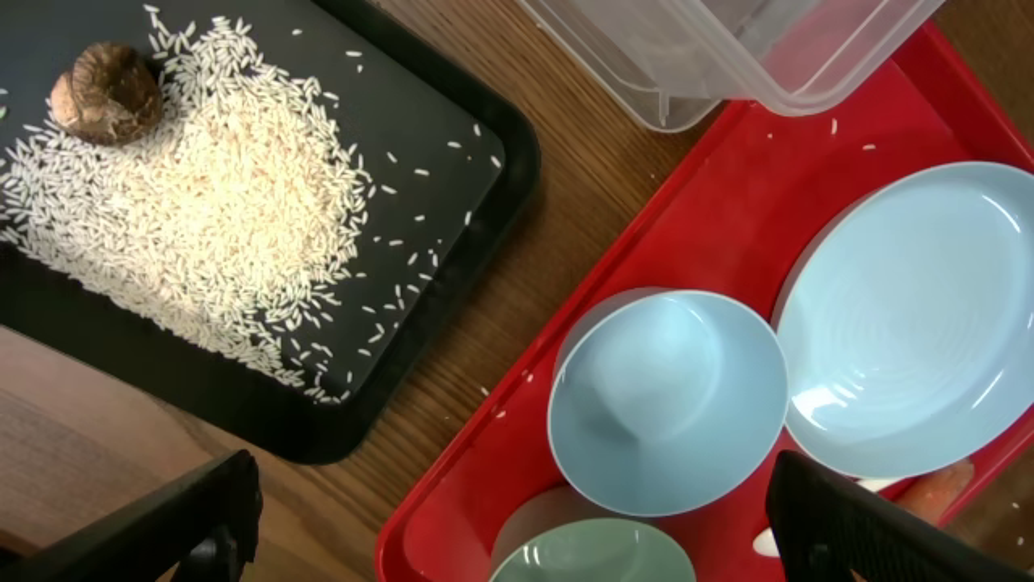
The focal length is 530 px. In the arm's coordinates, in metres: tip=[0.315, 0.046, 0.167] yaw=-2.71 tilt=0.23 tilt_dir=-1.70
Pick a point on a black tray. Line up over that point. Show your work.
Black tray: at (414, 102)
Where the gripper would land: (474, 275)
Offset right in the picture ~ -0.025 m
Offset up in the picture ~ 0.079 m
Picture right, in the arm's axes = (cos(yaw), sin(yaw)) = (cos(-2.71), sin(-2.71)) = (-0.908, -0.418)
Picture up, in the arm's axes = (-sin(yaw), cos(yaw)) = (0.418, -0.908)
Move = offset right * picture right + offset up * picture up = -0.025 * (-0.908, -0.418) + 0.079 * (0.418, -0.908) = (0.056, -0.061) m
Target = tip + move = (0.315, 0.046) + (0.056, -0.061) = (0.371, -0.015) m
Distance to move = sqrt(0.056**2 + (-0.061)**2) = 0.083 m
Lined up before moving (within 0.02 m)? 0.083 >= 0.02, so no
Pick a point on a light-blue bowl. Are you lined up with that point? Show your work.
Light-blue bowl: at (669, 396)
Where the gripper would land: (474, 275)
Offset right in the picture ~ 0.110 m
Offset up in the picture ~ -0.076 m
Picture right, in the arm's axes = (cos(yaw), sin(yaw)) = (cos(-2.71), sin(-2.71)) = (-0.908, -0.418)
Picture up, in the arm's axes = (-sin(yaw), cos(yaw)) = (0.418, -0.908)
Move = offset right * picture right + offset up * picture up = 0.110 * (-0.908, -0.418) + (-0.076) * (0.418, -0.908) = (-0.132, 0.023) m
Target = tip + move = (0.315, 0.046) + (-0.132, 0.023) = (0.183, 0.069) m
Distance to move = sqrt((-0.132)**2 + 0.023**2) = 0.134 m
Lined up (within 0.02 m)? 0.134 >= 0.02, so no
